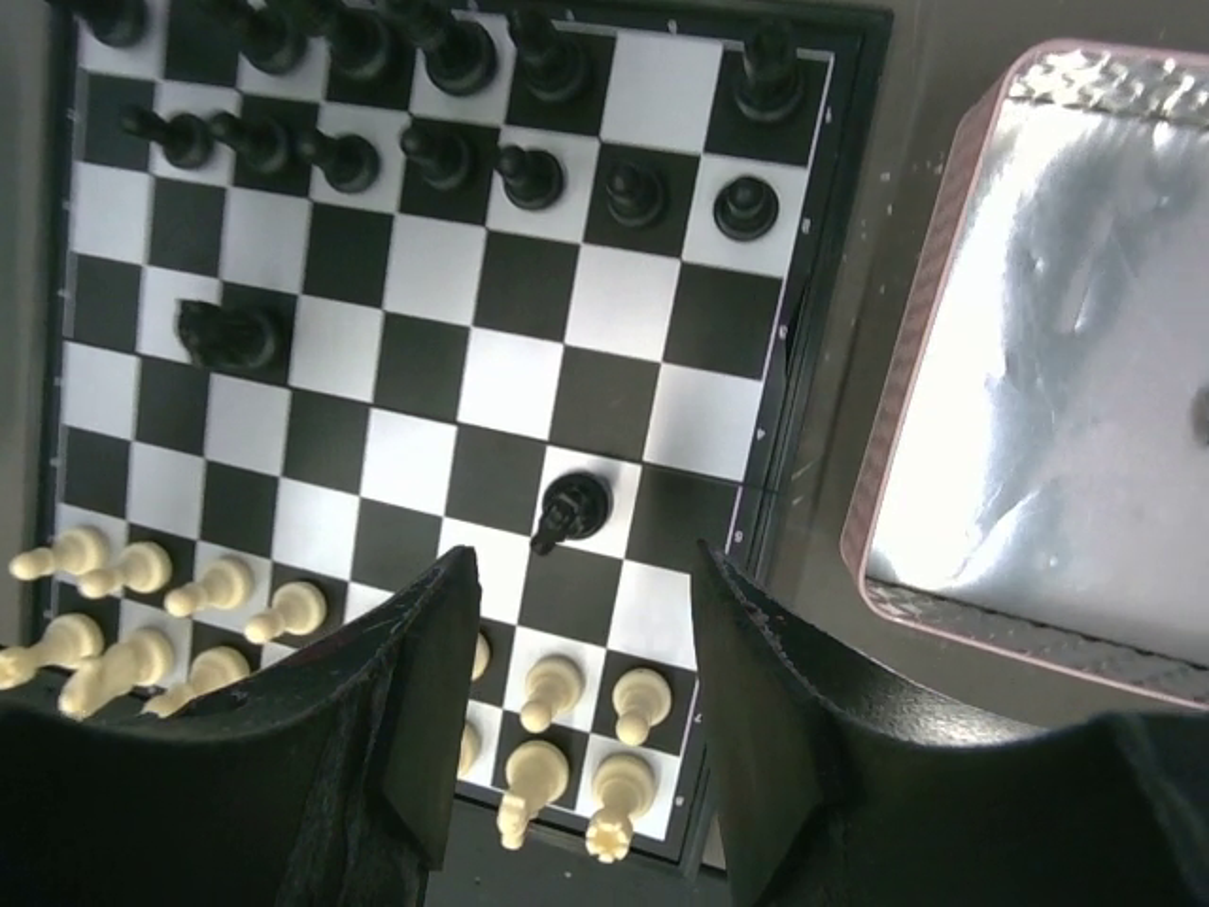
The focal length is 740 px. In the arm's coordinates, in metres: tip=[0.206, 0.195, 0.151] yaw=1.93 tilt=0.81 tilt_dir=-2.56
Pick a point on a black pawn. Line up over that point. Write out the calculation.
Black pawn: pixel (182, 136)
Spot straight below the gripper: (663, 489)
Error right in the picture ≈ -0.178 m
Error up in the picture ≈ 0.128 m
Picture right, in the arm's axes = (cos(yaw), sin(yaw)) = (cos(1.93), sin(1.93)) = (-0.352, 0.936)
Picture up, in the arm's axes = (-sin(yaw), cos(yaw)) = (-0.936, -0.352)
Move = error right · picture right + error up · picture up = -0.178 · (-0.352, 0.936) + 0.128 · (-0.936, -0.352) = (-0.057, -0.212) m
Target = tip + move = (0.206, 0.195) + (-0.057, -0.212) = (0.149, -0.017) m
Length of the move = √((-0.057)² + (-0.212)²) = 0.220 m
Lined up already (within 0.02 m)? 0.220 ≥ 0.02, so no
